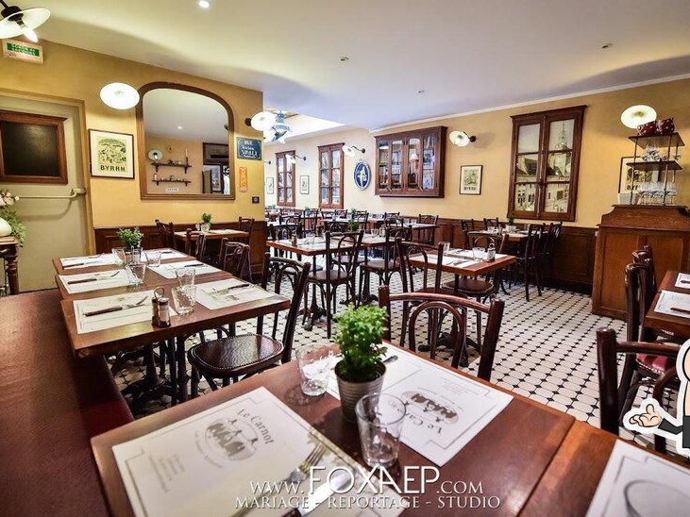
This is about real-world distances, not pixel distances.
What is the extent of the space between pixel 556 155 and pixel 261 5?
173 inches

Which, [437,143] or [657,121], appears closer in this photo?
[657,121]

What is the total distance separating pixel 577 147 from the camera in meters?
4.99

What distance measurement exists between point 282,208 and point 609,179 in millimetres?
7505

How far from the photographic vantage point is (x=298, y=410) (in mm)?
871

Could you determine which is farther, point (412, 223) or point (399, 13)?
point (412, 223)

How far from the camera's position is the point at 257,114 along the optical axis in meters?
5.02

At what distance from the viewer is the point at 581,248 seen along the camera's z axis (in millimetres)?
5015

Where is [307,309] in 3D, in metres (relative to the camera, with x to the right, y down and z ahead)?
(-0.36, 0.50, 3.68)

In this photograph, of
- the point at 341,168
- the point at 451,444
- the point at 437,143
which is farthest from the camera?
the point at 341,168

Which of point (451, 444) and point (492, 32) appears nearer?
point (451, 444)

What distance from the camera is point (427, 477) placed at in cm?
67

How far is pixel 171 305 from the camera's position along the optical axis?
5.40 feet

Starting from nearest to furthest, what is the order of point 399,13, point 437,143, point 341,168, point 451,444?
1. point 451,444
2. point 399,13
3. point 437,143
4. point 341,168

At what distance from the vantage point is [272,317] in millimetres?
3913

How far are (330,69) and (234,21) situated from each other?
1.36 meters

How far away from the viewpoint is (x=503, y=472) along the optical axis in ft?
2.20

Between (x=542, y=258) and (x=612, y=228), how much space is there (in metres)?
1.26

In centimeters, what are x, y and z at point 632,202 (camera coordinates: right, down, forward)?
(318, -62, 392)

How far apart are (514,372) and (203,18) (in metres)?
3.90

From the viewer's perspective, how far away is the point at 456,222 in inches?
260

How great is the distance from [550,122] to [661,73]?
1334 mm

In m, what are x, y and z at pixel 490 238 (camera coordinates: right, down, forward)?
(1.55, -0.22, 3.87)
